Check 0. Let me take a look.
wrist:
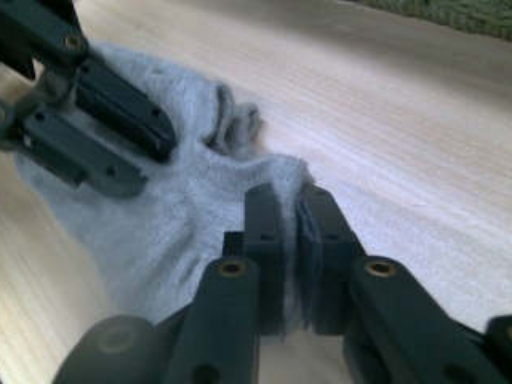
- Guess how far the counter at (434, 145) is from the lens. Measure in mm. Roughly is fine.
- ~110 millimetres
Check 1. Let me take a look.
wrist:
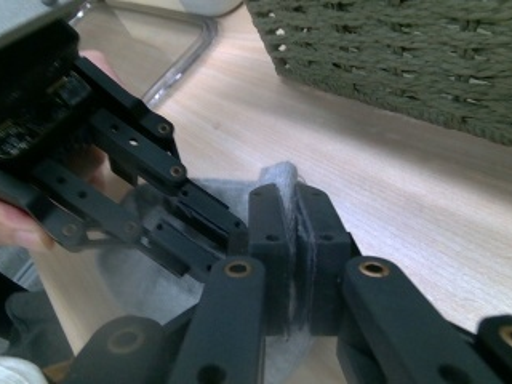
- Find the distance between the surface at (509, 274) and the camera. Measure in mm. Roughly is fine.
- ~121 millimetres
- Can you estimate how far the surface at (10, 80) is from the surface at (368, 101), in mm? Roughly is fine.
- ~158 millimetres
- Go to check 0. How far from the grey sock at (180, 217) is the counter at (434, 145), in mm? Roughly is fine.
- ~83 millimetres
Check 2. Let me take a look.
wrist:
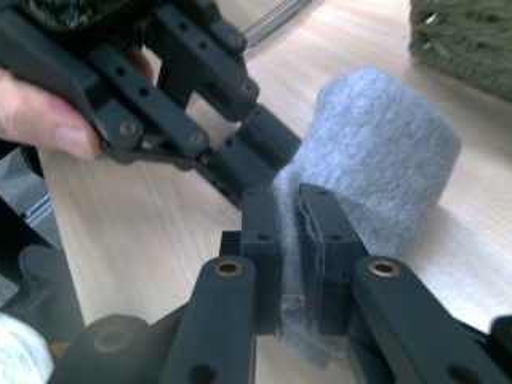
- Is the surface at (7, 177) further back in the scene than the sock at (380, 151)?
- yes
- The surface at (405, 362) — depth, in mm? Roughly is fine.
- ~48 millimetres
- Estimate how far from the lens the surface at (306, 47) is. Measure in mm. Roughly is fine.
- ~205 millimetres
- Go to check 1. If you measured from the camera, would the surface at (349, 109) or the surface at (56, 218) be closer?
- the surface at (56, 218)
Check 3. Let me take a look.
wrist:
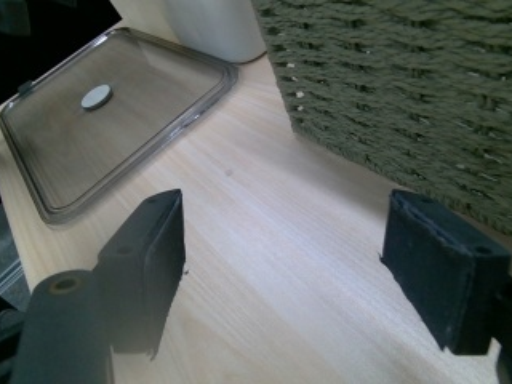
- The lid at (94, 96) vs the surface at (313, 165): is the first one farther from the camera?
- yes
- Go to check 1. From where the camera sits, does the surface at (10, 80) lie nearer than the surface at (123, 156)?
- yes
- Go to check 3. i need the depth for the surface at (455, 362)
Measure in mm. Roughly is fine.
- ~131 millimetres
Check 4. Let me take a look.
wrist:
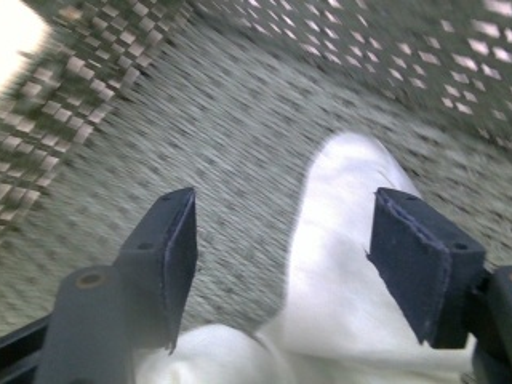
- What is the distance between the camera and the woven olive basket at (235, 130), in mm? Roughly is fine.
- ~213 millimetres
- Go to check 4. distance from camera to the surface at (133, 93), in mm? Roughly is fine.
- ~237 millimetres
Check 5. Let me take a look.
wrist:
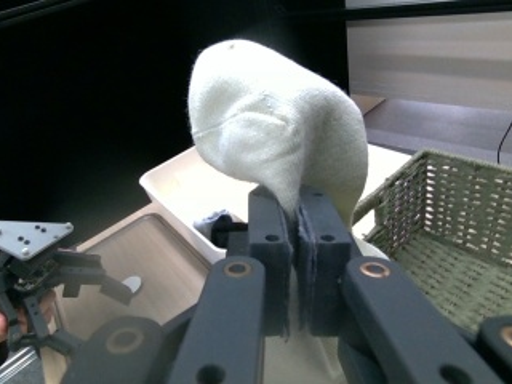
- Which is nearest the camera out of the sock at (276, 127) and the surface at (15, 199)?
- the sock at (276, 127)
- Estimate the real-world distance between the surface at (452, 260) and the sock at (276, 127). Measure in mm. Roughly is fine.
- ~378 millimetres
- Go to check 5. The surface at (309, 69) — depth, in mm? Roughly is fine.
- ~1506 millimetres
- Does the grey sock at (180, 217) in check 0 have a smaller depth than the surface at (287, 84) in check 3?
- yes
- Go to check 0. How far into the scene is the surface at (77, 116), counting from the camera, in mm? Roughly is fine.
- ~146 millimetres
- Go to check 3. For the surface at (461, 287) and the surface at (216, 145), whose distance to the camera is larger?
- the surface at (216, 145)
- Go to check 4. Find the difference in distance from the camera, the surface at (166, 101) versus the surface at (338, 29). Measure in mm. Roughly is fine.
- ~45 millimetres
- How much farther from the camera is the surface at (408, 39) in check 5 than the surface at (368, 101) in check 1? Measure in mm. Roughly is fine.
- 1298 millimetres
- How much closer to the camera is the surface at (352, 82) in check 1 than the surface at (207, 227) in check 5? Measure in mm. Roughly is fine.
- 263 millimetres
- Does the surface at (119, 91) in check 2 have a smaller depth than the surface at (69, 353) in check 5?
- yes
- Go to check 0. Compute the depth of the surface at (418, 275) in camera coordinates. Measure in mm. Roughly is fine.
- ~97 millimetres
